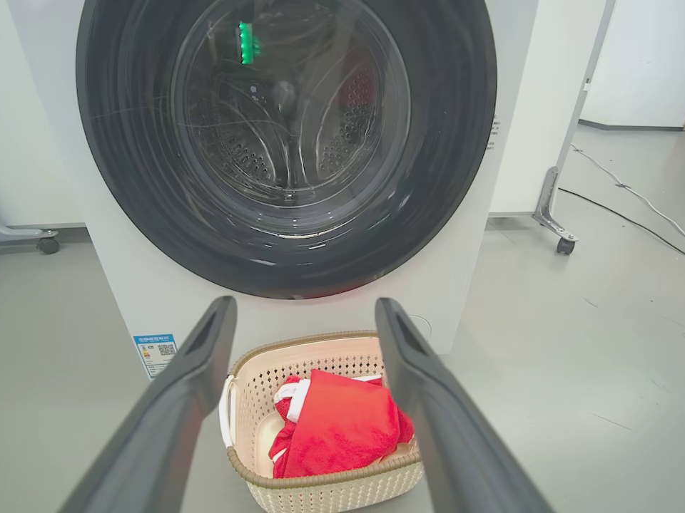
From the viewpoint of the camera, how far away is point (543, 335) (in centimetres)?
78.3

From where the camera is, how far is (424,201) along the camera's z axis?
45.6cm

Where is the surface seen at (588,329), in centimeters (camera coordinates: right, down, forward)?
(54.1, 16.2, 80.9)

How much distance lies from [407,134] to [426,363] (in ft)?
1.39

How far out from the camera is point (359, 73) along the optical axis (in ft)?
1.38

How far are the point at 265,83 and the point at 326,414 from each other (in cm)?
44.0

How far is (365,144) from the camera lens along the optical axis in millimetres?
470

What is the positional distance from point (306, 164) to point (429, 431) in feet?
1.49

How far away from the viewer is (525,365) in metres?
0.70

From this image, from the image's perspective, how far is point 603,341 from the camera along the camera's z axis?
0.78 m

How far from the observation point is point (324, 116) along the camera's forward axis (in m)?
0.45

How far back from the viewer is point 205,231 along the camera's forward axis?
0.44 meters

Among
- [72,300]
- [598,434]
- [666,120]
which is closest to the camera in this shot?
[598,434]

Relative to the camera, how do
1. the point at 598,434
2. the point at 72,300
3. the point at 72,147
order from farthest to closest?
the point at 72,300, the point at 598,434, the point at 72,147

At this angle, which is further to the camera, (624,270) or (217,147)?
(624,270)

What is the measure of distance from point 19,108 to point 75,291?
0.50 m

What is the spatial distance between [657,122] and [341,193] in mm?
3760

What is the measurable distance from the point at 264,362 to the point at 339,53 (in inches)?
17.02

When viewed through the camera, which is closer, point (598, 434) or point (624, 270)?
point (598, 434)

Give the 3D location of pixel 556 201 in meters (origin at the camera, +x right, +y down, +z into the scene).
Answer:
(0.882, -0.227, 1.502)

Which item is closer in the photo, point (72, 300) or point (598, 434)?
point (598, 434)

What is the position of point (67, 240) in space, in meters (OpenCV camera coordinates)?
(-0.899, -0.051, 1.061)

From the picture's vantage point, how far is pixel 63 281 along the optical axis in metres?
0.87
